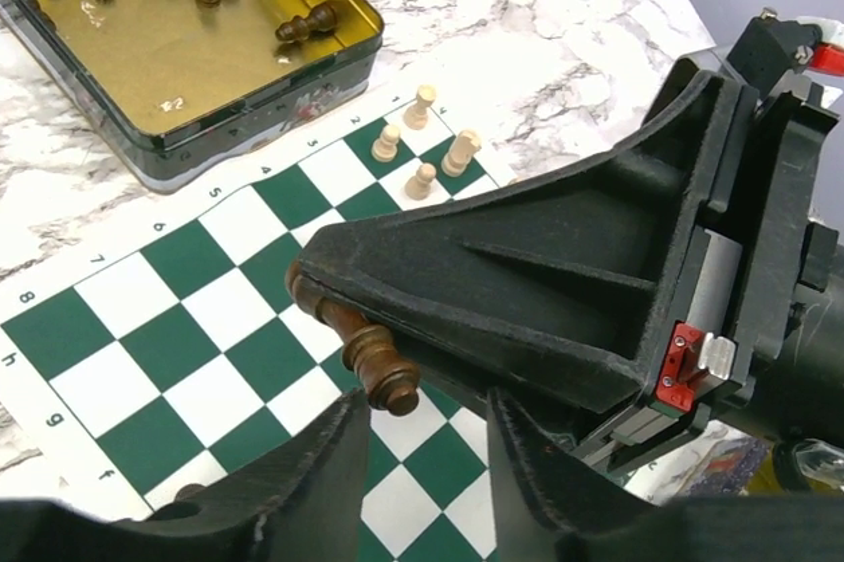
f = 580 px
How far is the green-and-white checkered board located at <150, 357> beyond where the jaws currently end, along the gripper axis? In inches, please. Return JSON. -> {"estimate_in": 4.1}
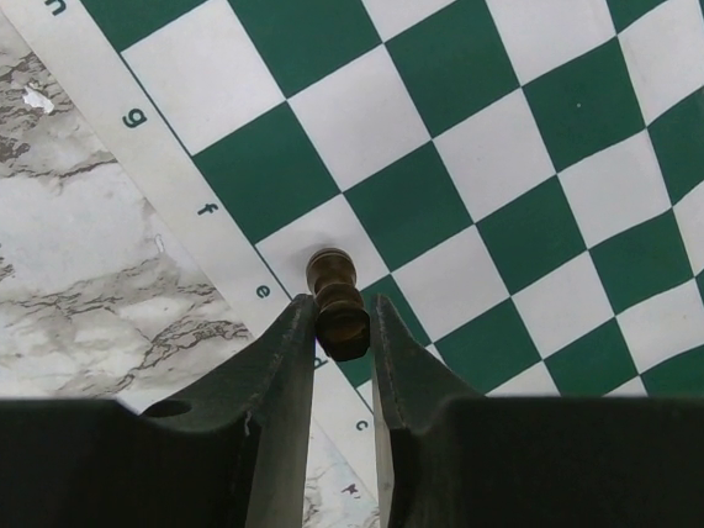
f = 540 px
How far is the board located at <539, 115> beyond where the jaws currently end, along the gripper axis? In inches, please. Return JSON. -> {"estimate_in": 3.1}
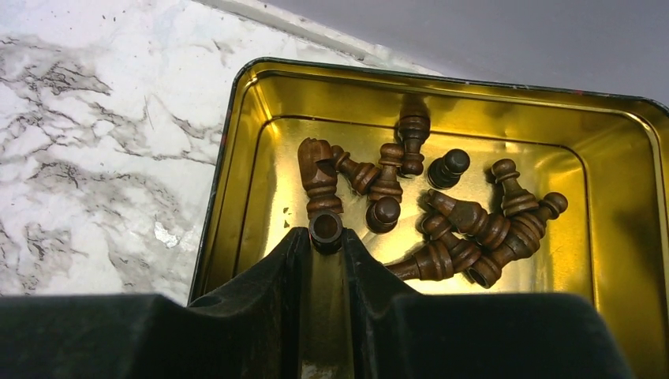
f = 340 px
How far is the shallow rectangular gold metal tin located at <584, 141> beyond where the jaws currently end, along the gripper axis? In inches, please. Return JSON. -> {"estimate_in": 1.7}
